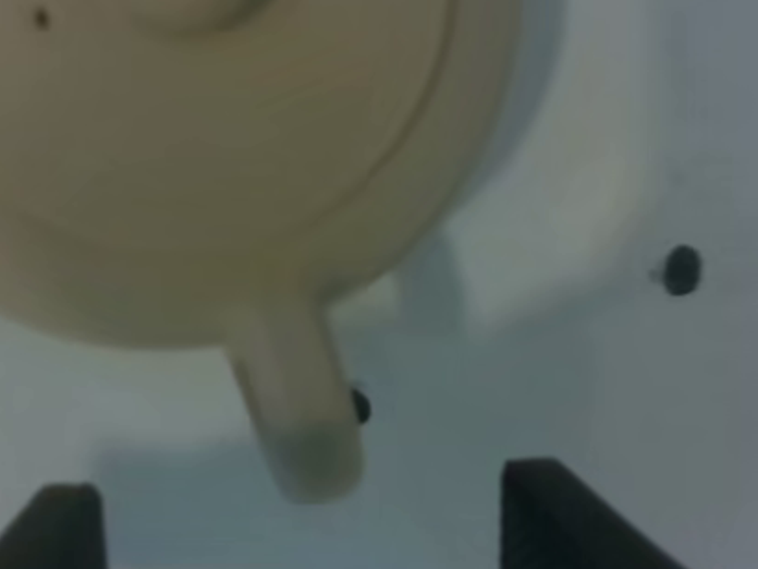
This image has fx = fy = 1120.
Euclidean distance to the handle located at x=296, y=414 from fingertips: 15 mm
